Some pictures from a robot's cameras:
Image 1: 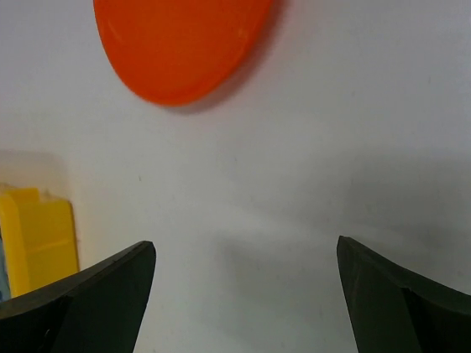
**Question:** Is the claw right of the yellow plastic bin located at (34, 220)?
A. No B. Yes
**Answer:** B.

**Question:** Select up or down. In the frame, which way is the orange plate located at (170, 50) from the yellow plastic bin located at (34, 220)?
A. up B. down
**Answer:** A.

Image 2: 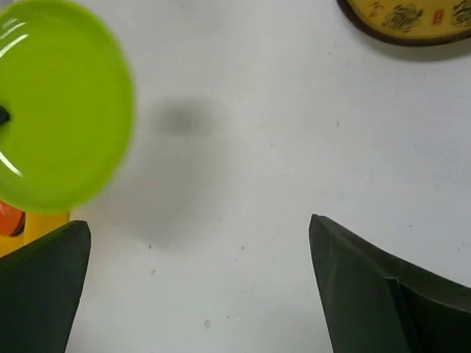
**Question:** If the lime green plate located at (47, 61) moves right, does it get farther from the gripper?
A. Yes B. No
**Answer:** B.

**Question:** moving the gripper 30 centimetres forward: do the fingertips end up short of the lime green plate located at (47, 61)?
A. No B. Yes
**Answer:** A.

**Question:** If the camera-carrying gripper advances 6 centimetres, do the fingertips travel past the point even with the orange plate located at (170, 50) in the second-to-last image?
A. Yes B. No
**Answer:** B.

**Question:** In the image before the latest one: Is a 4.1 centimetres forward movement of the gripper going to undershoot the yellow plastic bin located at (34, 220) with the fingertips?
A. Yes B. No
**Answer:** A.

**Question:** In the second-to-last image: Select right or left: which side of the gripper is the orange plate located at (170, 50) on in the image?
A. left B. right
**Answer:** A.

